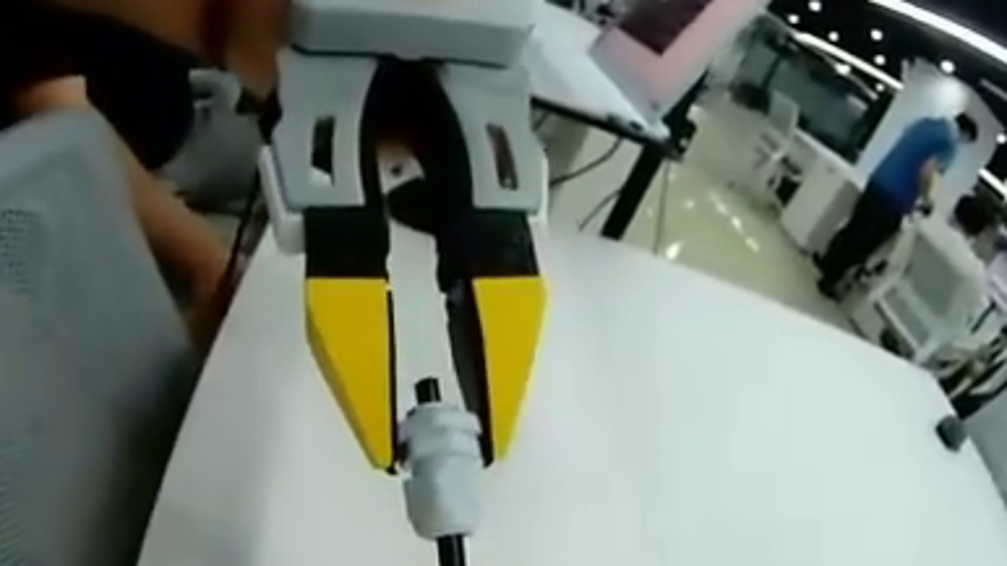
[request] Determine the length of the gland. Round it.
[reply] 3 cm
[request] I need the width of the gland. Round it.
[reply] 2 cm
